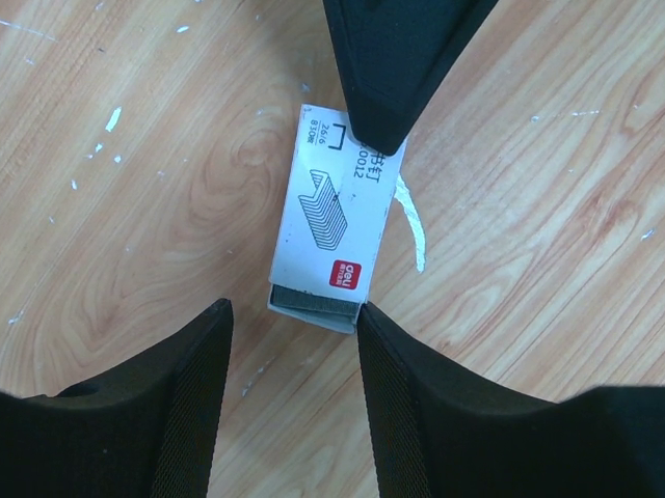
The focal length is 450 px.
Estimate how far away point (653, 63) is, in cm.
14.2
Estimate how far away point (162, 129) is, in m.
0.152
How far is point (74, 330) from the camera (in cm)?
15.9
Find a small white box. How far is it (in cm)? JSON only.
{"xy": [344, 175], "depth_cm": 12.9}
